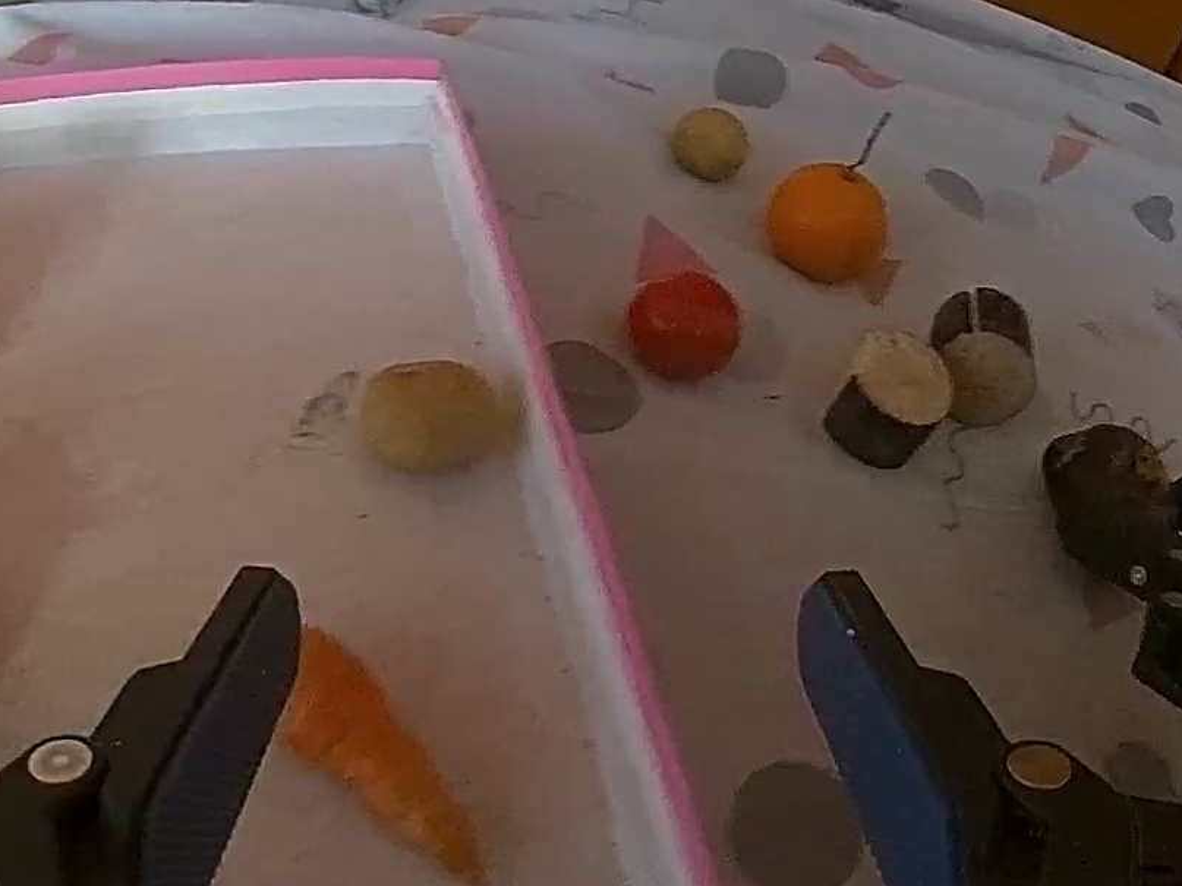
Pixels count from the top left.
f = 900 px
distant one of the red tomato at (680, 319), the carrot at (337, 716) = red tomato
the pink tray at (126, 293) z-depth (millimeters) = 219
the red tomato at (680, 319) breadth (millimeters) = 30
